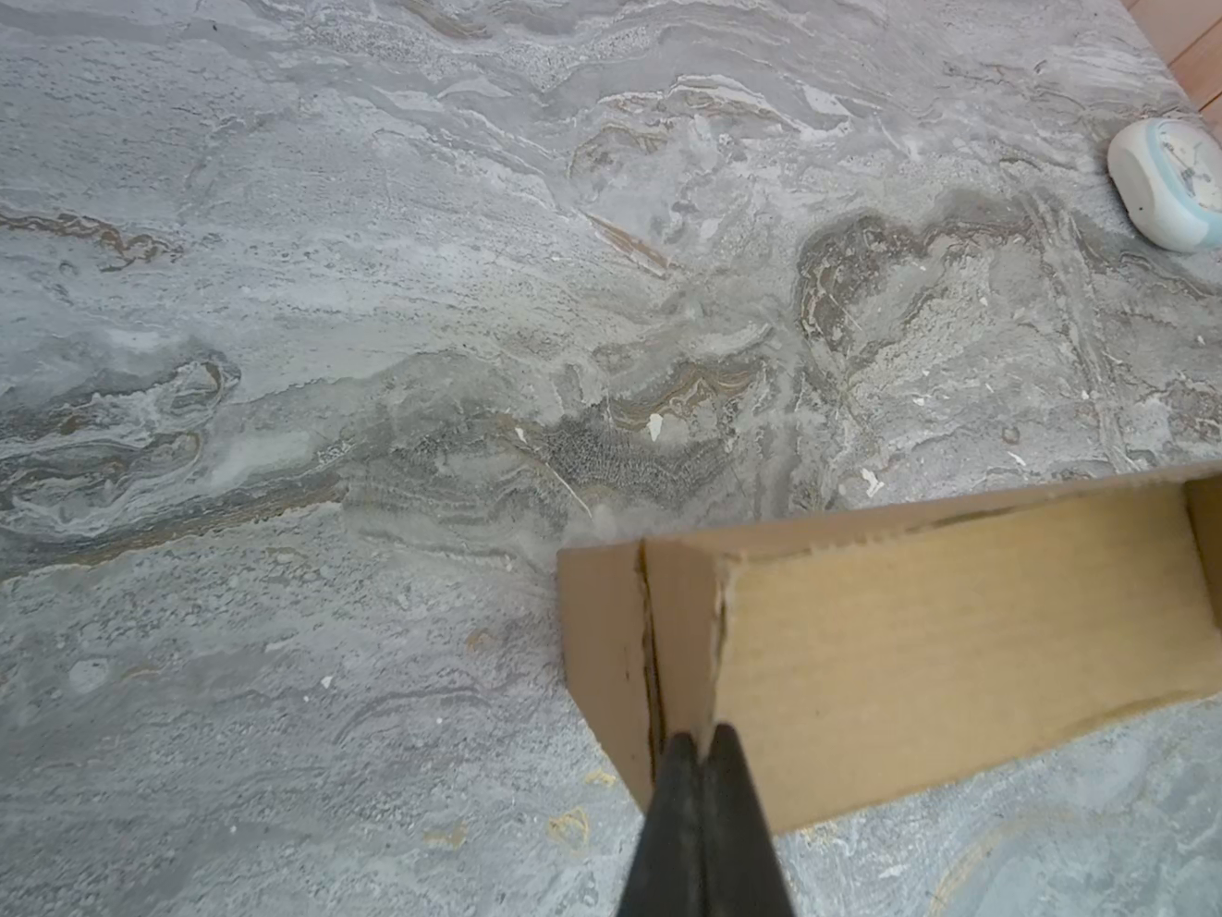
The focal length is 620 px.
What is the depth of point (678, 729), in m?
0.096
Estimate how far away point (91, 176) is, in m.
0.258
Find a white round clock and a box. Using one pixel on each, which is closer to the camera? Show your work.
White round clock: pixel (1172, 170), depth: about 46.3 cm
Box: pixel (1006, 652), depth: about 13.5 cm
Compare the depths: 13.5 < 46.3
Closer to the camera: box
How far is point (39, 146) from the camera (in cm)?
25.5
